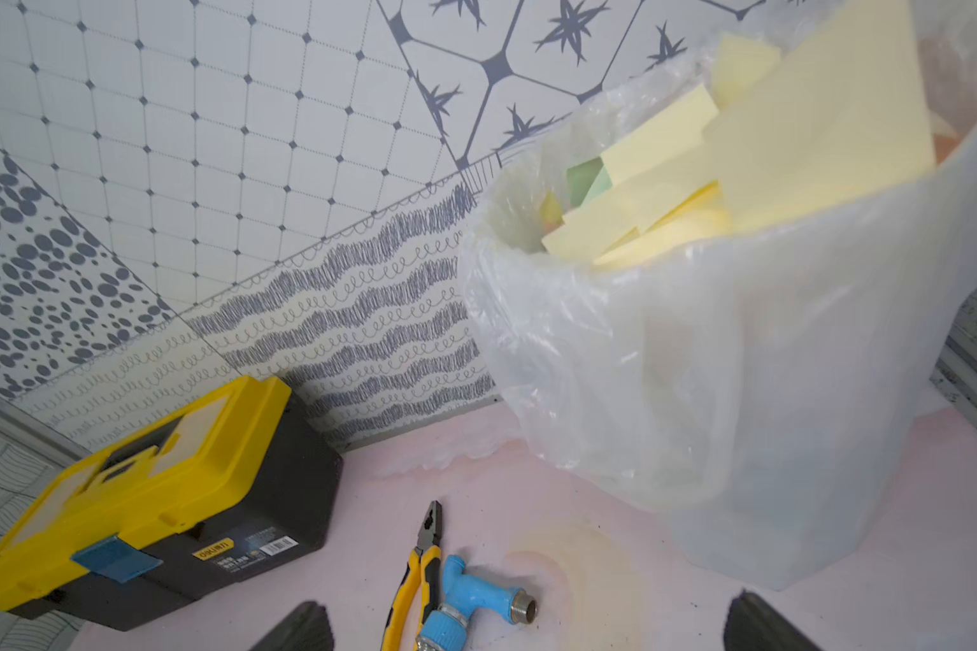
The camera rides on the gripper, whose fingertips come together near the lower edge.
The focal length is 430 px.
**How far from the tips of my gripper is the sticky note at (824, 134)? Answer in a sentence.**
From the end effector fingertips to the sticky note at (824, 134) it is 0.148m.

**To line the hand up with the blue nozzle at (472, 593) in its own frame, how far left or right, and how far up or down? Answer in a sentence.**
To line the gripper up with the blue nozzle at (472, 593) in its own frame, it should move 0.048m left and 0.249m down.

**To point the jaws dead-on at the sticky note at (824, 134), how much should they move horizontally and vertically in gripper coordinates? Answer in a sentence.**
In the end effector's frame, pointing the fingers straight at the sticky note at (824, 134) calls for a shift of 0.087m right and 0.090m up.

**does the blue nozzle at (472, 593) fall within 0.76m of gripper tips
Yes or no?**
Yes

